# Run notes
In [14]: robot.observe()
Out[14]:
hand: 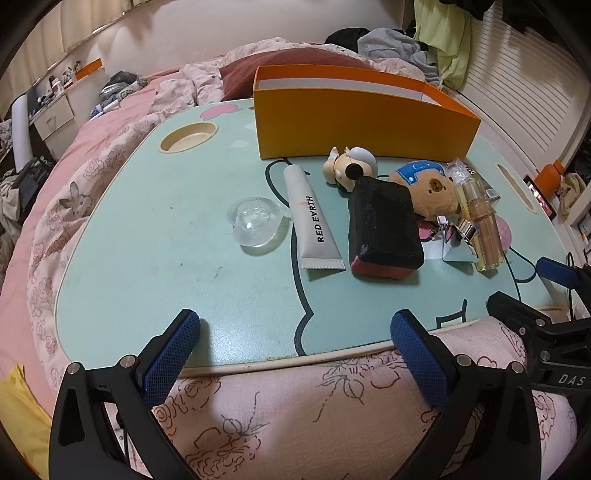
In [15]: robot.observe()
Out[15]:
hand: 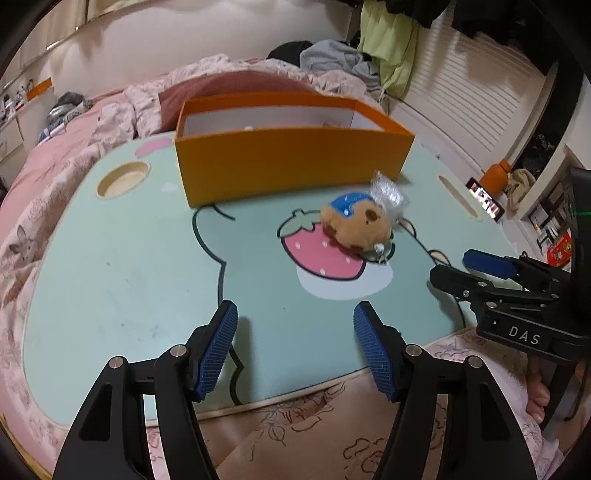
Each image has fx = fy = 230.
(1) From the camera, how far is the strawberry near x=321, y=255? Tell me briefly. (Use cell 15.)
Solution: The scene depth at the strawberry near x=321, y=255 is 17.0 cm.
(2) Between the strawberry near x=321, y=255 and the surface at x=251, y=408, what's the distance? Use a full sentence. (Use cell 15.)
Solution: The real-world distance between the strawberry near x=321, y=255 and the surface at x=251, y=408 is approximately 11.6 cm.
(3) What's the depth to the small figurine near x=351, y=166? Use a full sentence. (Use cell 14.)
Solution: In camera coordinates, the small figurine near x=351, y=166 has a depth of 14.5 cm.
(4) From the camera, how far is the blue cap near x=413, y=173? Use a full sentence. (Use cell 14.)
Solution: Relative to the camera, the blue cap near x=413, y=173 sits at a depth of 14.4 cm.
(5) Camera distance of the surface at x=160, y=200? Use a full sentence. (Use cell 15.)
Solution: In camera coordinates, the surface at x=160, y=200 has a depth of 19.0 cm.
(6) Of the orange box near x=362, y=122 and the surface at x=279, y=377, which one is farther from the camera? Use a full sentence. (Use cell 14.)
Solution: Comparing the surface at x=279, y=377 with the orange box near x=362, y=122, the object at greater depth is the orange box near x=362, y=122.
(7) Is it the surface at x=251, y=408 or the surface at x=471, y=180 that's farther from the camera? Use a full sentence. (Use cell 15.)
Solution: Ranking the surface at x=251, y=408 and the surface at x=471, y=180 by depth, the farther comes out as the surface at x=471, y=180.
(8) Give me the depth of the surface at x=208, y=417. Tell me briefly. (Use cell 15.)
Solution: The depth of the surface at x=208, y=417 is 9.1 cm.
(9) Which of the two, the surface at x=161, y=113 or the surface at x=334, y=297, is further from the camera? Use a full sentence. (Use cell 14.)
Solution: Of the surface at x=161, y=113 and the surface at x=334, y=297, the one with the larger depth is the surface at x=161, y=113.
